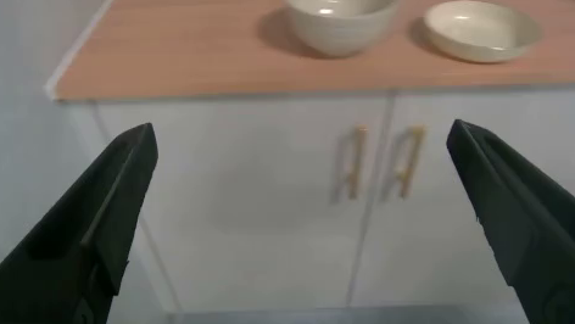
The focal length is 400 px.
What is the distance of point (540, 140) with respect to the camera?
53.7 cm

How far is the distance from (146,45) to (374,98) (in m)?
0.297

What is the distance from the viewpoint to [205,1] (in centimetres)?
61.3

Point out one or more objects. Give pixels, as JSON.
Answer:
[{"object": "bowl", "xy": [341, 10]}]

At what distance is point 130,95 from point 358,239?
43.2cm

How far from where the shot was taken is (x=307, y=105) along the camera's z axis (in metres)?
0.480

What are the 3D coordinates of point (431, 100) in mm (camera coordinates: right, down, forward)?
(173, -74, 482)

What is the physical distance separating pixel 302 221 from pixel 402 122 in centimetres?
23.2

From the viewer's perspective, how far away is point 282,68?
18.40 inches

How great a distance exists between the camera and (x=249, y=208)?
24.17 inches

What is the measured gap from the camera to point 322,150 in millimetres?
535

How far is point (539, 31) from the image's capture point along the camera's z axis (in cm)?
52.3

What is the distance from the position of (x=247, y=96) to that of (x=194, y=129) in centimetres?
8.6

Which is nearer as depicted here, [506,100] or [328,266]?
[506,100]

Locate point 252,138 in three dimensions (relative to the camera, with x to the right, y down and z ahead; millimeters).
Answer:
(-45, -31, 514)

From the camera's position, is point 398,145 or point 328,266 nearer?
point 398,145

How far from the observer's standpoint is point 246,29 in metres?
0.549

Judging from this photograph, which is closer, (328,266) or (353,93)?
(353,93)
